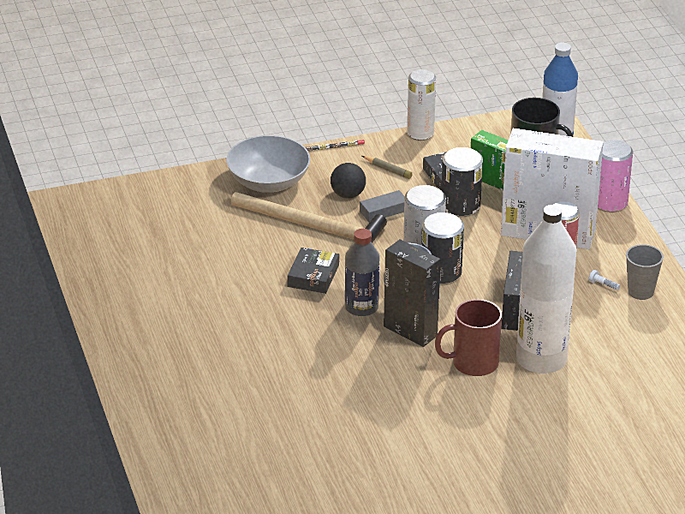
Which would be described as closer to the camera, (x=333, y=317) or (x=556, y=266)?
(x=556, y=266)

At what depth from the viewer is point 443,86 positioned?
20.762ft

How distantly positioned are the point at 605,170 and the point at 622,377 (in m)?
0.48

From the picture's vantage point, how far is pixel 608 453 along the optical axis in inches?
151.58

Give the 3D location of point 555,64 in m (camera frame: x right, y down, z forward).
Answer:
(0.403, -0.364, 4.474)

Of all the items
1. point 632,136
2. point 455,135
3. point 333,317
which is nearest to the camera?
point 333,317

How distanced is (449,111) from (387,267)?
225.1cm

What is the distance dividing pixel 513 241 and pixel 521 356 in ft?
1.16

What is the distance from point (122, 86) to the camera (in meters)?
6.32

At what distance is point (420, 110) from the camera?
4.52 m

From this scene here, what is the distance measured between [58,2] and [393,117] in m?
1.10

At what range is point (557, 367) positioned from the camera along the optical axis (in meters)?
4.01

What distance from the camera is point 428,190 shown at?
424.3 centimetres

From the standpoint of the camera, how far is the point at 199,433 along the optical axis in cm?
388.3

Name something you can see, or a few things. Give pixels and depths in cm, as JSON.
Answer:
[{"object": "bottle", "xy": [562, 85], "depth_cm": 447.8}]

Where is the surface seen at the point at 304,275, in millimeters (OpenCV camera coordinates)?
(-67, 33, 4180)

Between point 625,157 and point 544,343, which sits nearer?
point 544,343

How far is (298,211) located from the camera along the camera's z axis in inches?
170.65
